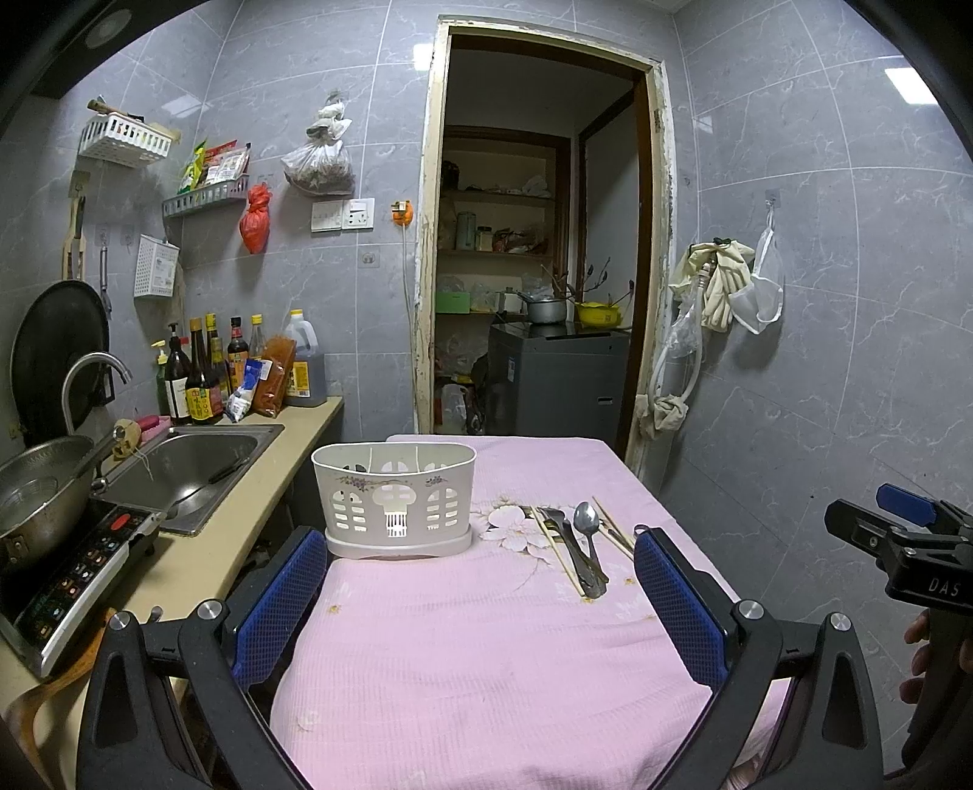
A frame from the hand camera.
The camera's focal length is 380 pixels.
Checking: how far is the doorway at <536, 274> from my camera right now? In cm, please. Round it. 220 centimeters
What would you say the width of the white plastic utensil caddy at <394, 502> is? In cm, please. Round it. 17 centimeters
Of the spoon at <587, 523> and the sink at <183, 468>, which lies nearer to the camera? the spoon
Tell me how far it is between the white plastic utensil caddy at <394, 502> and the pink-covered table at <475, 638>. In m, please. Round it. 0.17 meters
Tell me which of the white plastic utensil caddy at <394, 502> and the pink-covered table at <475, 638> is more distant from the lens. the white plastic utensil caddy
